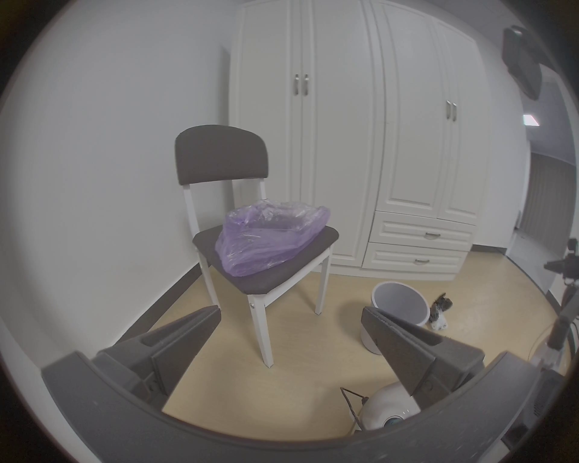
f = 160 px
1. Estimate the distance from the camera to pixel [387, 199]. Give it in inches. Digits only.
28.0
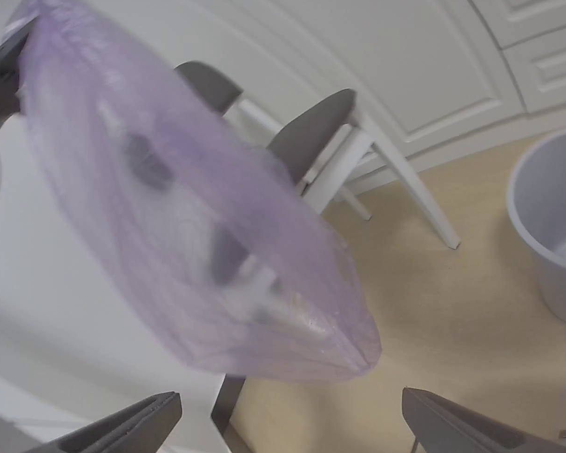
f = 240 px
2. Estimate the distance from the camera to pixel [443, 280]. Give it in inches. Digits only.
19.1
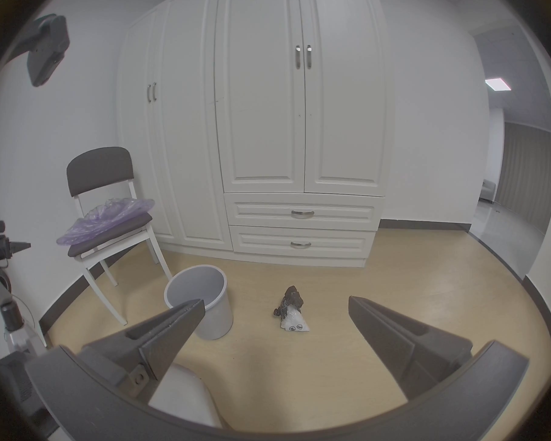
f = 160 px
3. Estimate the distance from the camera to pixel [293, 85]. Give it in inches. Digits only.
20.5
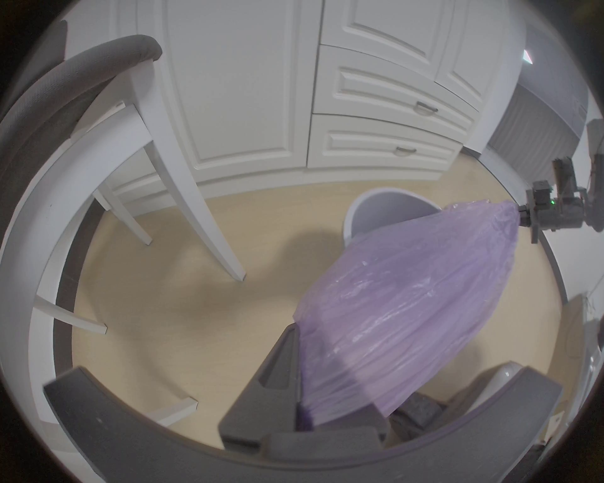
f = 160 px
4. Estimate the distance from the camera to pixel [327, 155]. Give it in inches. Digits only.
19.7
